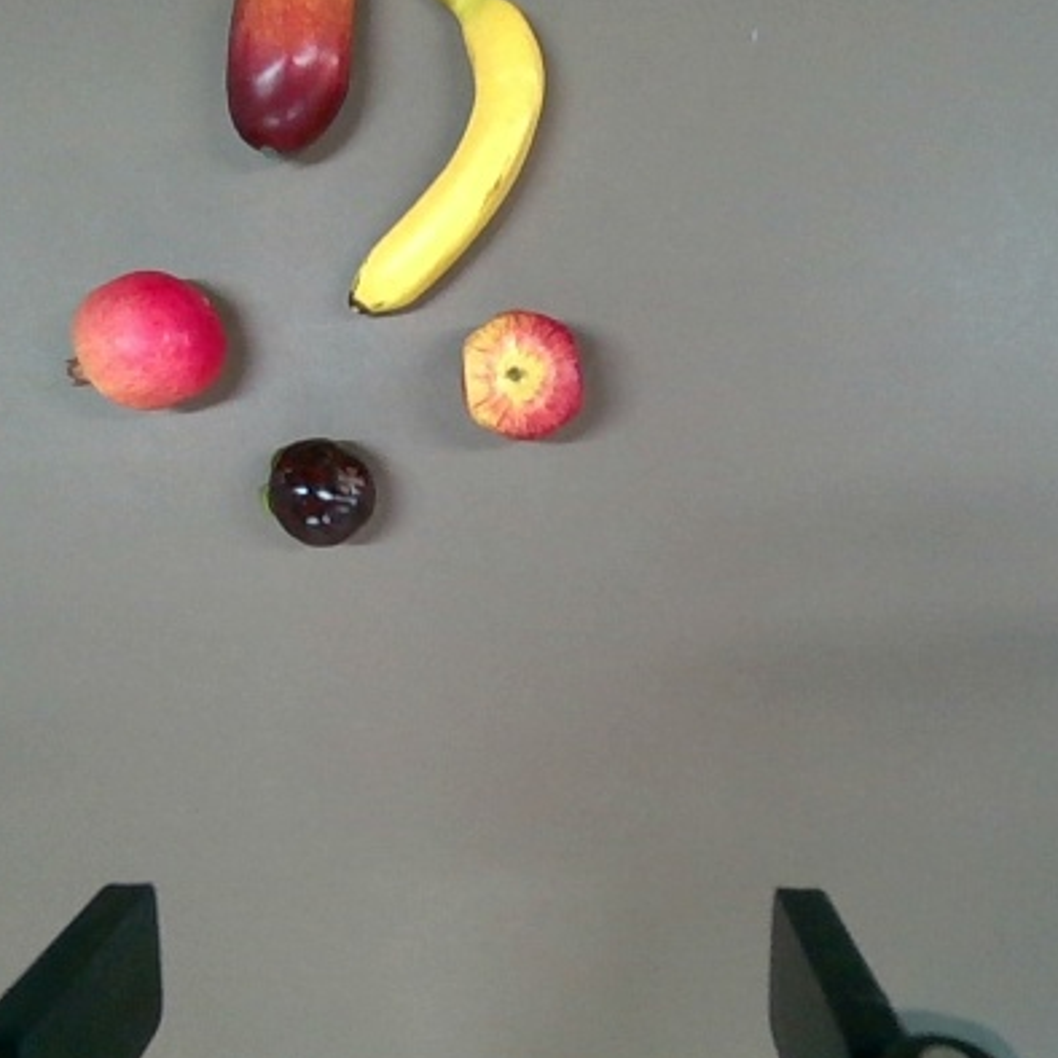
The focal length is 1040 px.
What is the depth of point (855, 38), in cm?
57.4
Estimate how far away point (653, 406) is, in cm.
60.7
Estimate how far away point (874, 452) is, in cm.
60.5
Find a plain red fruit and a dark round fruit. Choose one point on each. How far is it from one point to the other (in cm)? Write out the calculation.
Plain red fruit: at (149, 334), depth ≈ 55.4 cm
Dark round fruit: at (320, 495), depth ≈ 57.3 cm
Offset in the image plane ≈ 12.3 cm
Depth offset = 57.3 - 55.4 = 1.9 cm
Straight-line distance = sqrt(offset in the image plane^2 + depth offset^2) = sqrt(12.3^2 + 1.9^2) = 12.4 cm
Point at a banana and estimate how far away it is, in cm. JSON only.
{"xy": [452, 213], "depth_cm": 56.2}
